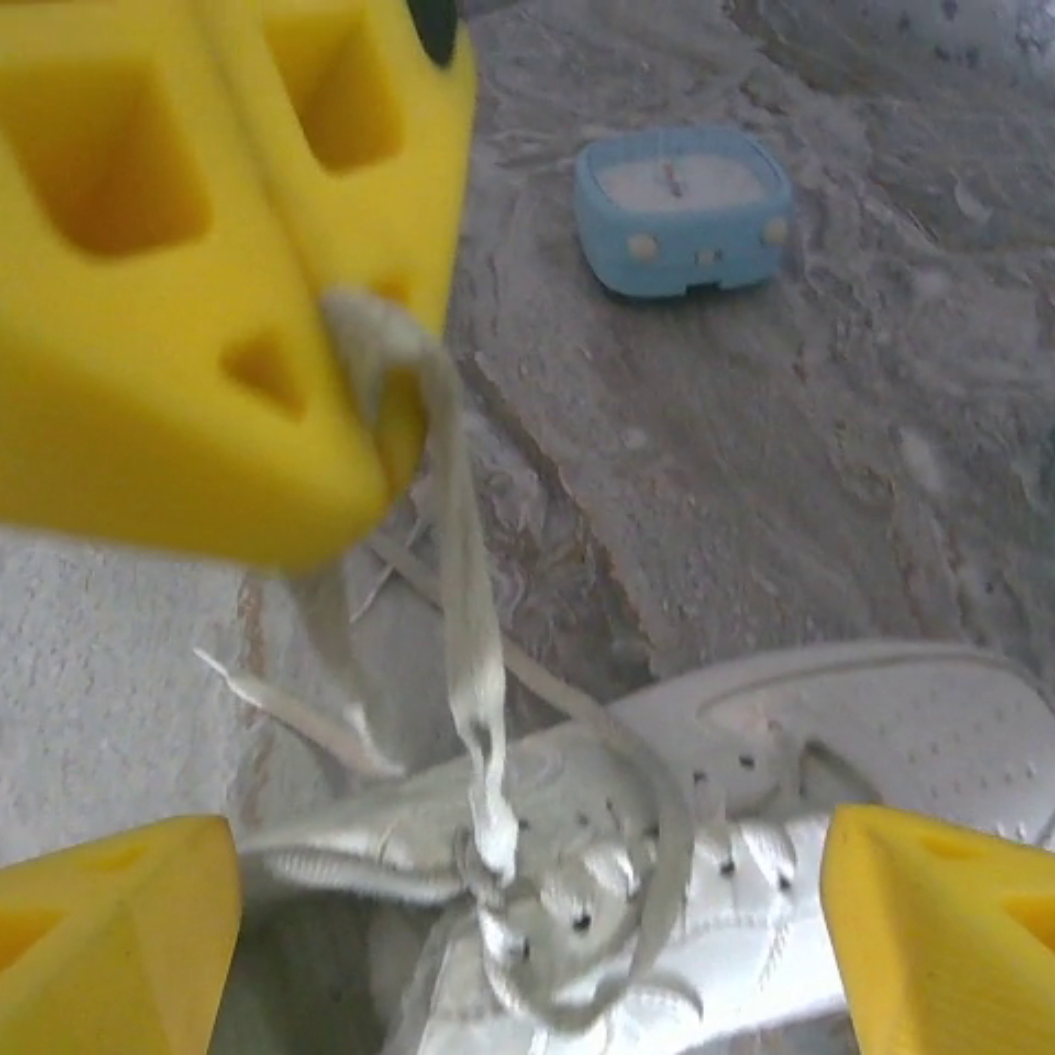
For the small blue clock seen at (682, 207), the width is 4 inches.
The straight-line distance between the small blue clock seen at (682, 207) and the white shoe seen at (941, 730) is 10 inches.
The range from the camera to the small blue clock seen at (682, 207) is 15 inches.
